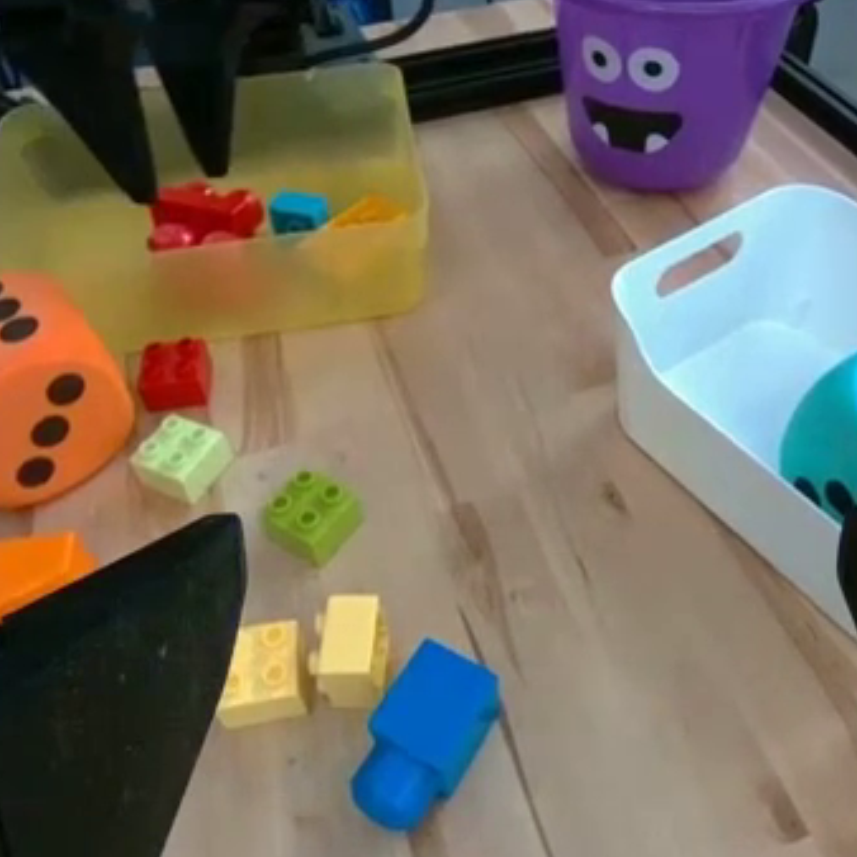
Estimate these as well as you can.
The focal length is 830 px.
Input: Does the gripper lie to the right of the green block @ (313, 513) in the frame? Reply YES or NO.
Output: YES
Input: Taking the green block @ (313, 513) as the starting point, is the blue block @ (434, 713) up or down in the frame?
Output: down
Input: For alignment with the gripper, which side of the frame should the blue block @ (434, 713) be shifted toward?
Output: right
